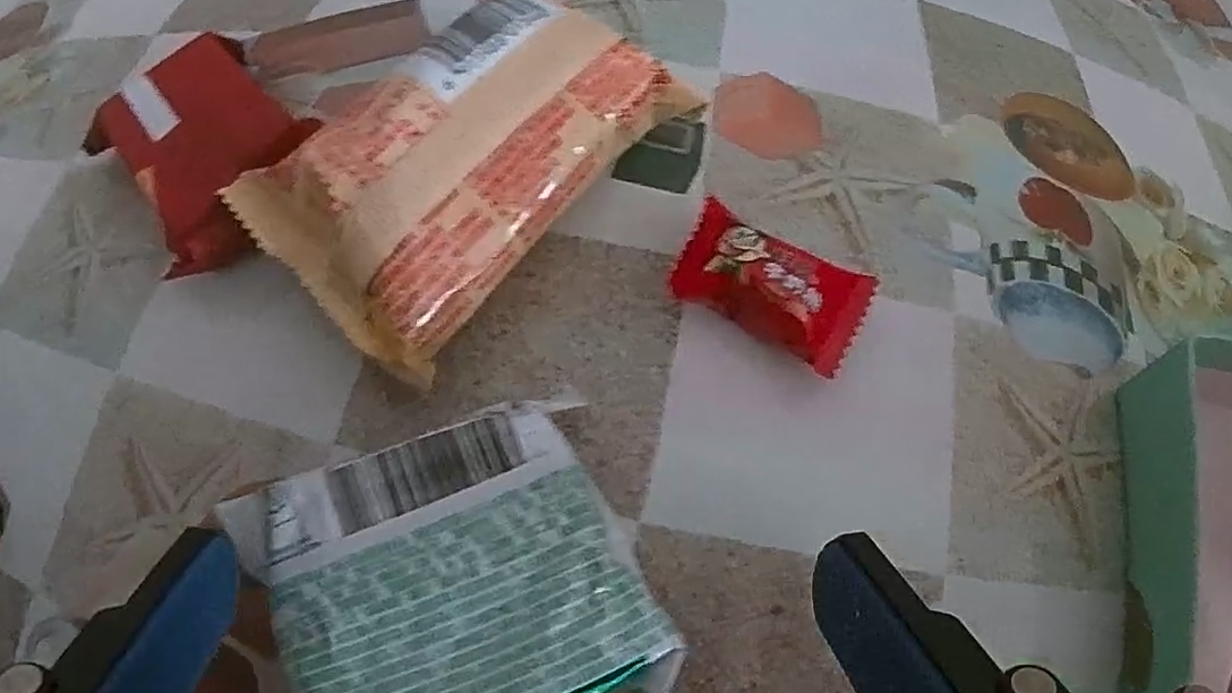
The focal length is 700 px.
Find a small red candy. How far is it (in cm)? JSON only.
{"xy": [775, 287], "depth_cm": 13.3}
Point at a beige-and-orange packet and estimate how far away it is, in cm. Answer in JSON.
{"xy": [475, 190], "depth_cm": 13.0}
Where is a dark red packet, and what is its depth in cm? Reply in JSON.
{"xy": [197, 151], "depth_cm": 15.2}
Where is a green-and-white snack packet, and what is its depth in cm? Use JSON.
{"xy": [475, 598], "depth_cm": 10.2}
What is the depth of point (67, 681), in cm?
6.3
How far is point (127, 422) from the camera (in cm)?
14.9
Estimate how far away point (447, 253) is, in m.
0.13
